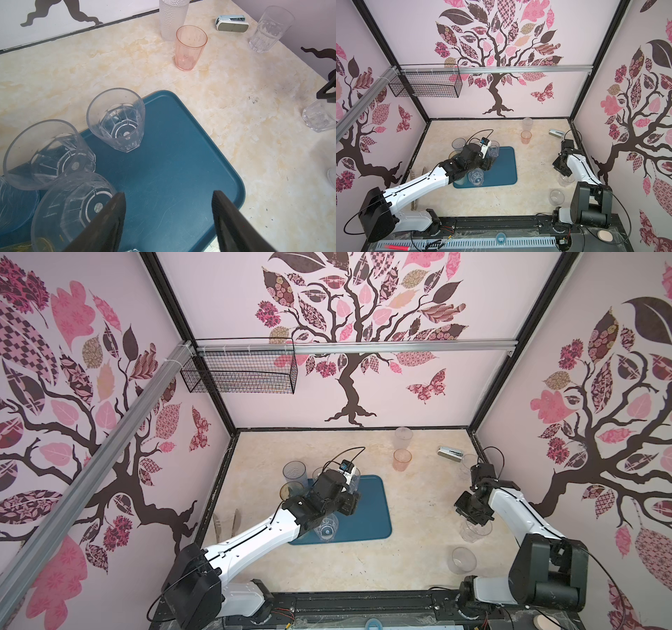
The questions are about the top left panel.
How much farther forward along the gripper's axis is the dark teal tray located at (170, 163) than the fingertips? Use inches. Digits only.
5.8
